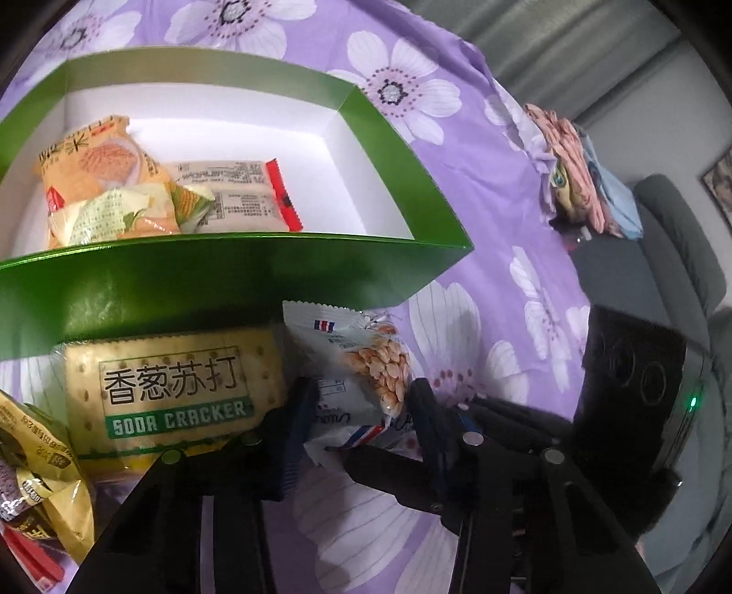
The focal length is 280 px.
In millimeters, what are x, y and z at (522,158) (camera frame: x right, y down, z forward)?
(322, -312, 441)

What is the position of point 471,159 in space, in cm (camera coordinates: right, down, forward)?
(19.7, -27.8, 43.1)

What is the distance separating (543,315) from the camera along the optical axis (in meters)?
0.364

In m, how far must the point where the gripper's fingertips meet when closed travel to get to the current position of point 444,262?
0.076

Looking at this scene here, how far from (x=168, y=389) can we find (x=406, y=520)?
0.134 meters

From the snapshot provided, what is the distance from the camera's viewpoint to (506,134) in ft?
1.379

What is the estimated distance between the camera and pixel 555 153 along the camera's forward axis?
0.479 m

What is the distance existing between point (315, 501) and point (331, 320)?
8.5 cm

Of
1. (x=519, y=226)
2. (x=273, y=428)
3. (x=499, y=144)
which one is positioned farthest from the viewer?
(x=519, y=226)

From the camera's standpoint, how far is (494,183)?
1.488ft

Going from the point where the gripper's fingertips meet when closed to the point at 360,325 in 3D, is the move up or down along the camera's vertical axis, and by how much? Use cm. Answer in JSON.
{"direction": "up", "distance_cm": 2.9}

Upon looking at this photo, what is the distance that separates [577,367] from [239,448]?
1.890ft

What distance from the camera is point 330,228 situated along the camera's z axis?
19.4 cm

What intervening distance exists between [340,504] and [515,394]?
7.54 inches

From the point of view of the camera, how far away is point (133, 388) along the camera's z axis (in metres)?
0.076

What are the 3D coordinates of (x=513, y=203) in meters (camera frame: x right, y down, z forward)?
(0.317, -0.230, 0.502)

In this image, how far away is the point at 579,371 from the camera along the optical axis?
430 millimetres

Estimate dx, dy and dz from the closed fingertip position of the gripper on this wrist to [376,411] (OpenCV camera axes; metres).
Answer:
(0.005, 0.003, -0.028)

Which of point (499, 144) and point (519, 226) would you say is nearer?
point (499, 144)

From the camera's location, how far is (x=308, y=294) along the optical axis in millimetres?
122

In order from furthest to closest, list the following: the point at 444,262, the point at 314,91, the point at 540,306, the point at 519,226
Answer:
the point at 519,226
the point at 540,306
the point at 314,91
the point at 444,262

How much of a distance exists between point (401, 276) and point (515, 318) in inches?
8.76

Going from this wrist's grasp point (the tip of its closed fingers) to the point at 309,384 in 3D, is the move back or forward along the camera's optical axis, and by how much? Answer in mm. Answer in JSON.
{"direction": "back", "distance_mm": 23}

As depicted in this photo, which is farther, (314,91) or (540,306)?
(540,306)

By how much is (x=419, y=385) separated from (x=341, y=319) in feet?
0.145

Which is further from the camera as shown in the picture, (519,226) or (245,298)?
(519,226)

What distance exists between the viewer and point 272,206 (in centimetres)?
16.1
